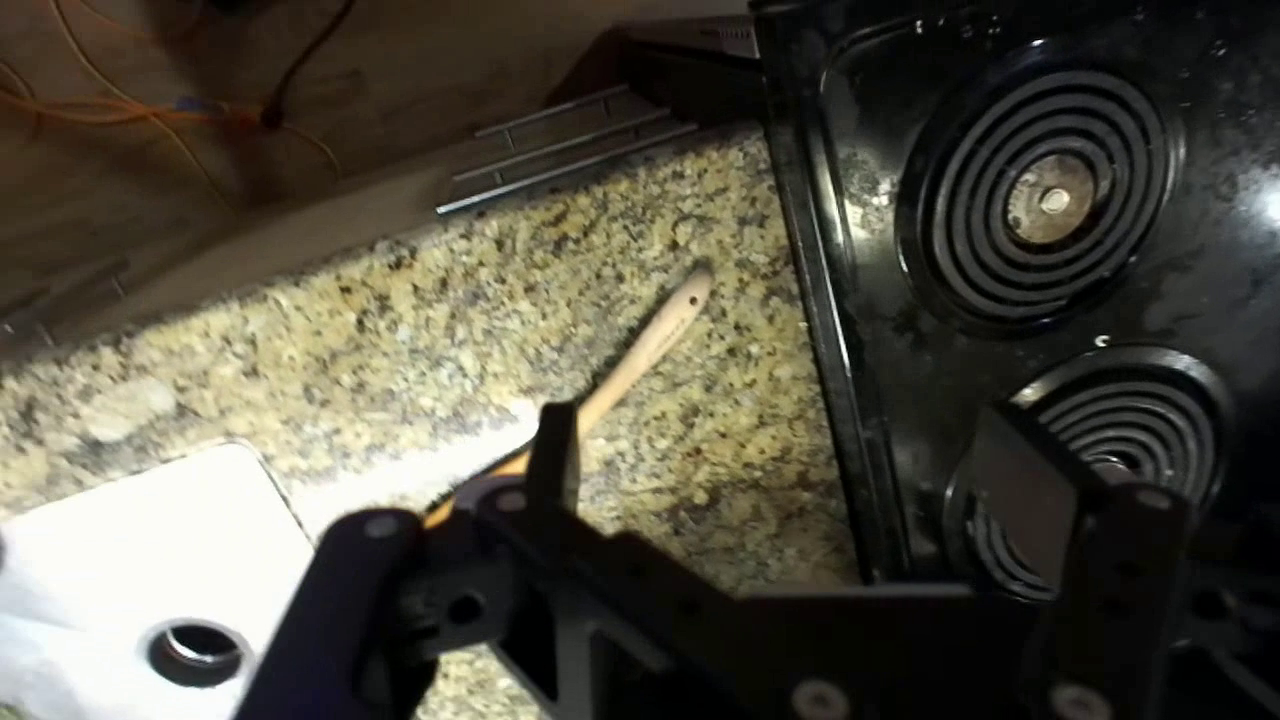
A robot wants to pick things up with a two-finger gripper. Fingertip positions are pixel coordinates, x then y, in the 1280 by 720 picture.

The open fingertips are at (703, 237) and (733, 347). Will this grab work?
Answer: No

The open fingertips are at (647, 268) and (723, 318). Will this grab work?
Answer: Yes

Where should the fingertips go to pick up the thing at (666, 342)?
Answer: [[626, 320], [670, 355]]

